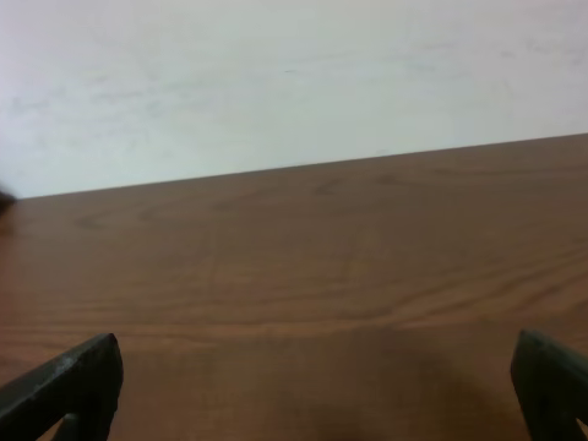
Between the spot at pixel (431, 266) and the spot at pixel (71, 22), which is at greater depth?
the spot at pixel (71, 22)
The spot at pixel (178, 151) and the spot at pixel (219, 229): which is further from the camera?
the spot at pixel (178, 151)
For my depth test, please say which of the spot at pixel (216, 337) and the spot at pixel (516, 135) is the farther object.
the spot at pixel (516, 135)
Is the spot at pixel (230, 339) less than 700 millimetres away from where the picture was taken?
yes
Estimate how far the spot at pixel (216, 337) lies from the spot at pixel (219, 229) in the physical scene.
182 millimetres
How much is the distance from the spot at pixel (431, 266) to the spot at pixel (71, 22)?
557 millimetres
